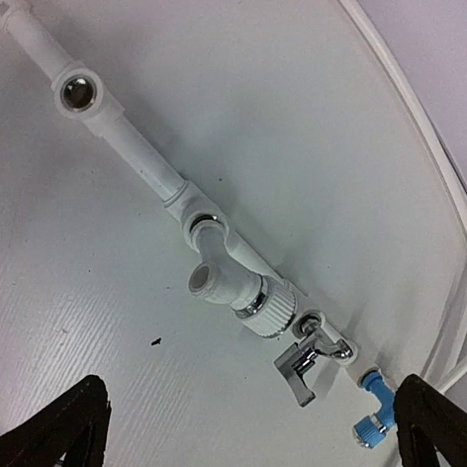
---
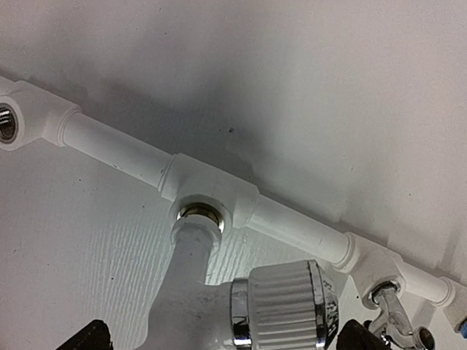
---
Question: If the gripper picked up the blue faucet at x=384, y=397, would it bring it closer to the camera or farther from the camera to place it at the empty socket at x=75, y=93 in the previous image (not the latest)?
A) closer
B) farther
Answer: A

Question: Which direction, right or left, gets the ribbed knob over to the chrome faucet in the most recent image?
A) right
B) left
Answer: A

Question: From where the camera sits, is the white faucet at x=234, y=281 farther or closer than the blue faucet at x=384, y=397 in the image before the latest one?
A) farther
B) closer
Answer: B

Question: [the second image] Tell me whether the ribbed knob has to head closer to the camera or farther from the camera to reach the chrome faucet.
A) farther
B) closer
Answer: A

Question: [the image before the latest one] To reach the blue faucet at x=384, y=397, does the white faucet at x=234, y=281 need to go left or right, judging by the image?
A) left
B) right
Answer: B

